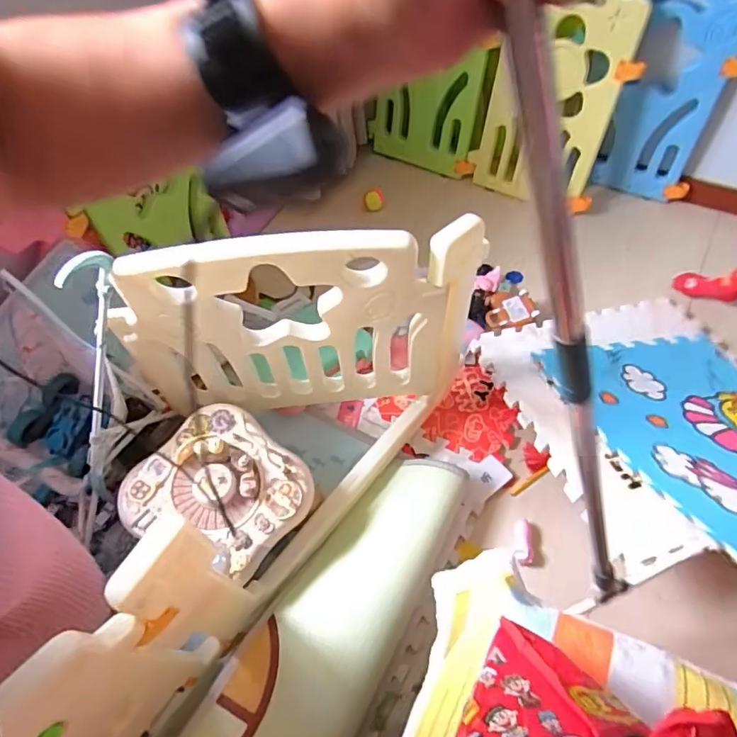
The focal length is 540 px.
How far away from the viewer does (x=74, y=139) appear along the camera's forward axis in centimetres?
26.8

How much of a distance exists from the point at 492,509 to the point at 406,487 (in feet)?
0.72

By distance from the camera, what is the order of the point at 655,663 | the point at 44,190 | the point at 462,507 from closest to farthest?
the point at 44,190
the point at 655,663
the point at 462,507

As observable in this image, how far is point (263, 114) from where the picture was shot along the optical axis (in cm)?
24.5

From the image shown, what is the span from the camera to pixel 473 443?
4.089 feet

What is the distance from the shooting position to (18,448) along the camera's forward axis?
1.01 meters

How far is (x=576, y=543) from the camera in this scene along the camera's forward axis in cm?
107.7

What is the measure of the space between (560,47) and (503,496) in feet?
3.81

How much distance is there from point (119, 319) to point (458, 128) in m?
1.29

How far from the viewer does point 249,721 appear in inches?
33.68

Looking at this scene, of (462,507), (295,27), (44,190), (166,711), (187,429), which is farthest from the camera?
(462,507)

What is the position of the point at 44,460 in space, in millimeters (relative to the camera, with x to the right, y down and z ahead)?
(-619, 177, 1021)

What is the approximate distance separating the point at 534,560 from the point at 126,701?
30.21 inches

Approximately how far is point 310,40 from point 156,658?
30.89 inches

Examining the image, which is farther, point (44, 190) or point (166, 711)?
point (166, 711)

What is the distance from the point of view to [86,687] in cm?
60.3

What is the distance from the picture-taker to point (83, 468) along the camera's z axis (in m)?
1.00

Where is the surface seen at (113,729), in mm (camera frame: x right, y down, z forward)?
(-356, 504, 747)

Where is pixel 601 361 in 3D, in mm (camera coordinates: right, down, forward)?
(528, -15, 1215)

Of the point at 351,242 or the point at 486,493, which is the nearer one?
the point at 351,242

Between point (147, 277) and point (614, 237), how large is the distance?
1.37 metres

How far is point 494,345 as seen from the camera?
1.29 meters

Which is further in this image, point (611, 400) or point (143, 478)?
point (611, 400)
